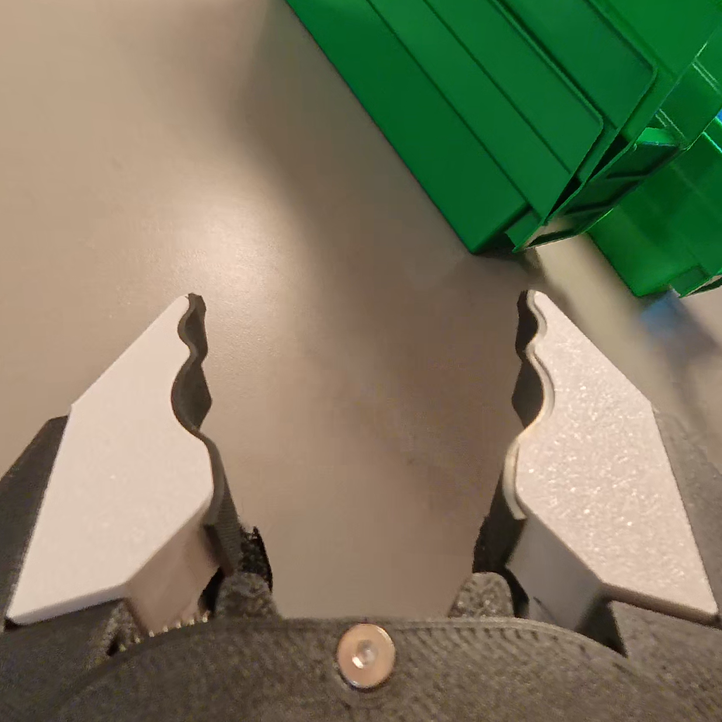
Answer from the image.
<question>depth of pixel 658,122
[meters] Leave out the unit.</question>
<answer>0.259</answer>
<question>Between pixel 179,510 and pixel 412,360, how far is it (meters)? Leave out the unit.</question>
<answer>0.160</answer>
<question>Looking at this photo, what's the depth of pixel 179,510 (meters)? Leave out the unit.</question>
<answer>0.071</answer>
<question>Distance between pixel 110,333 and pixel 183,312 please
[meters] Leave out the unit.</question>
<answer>0.059</answer>
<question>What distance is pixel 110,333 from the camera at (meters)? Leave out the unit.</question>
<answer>0.159</answer>
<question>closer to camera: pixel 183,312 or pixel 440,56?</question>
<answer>pixel 183,312</answer>
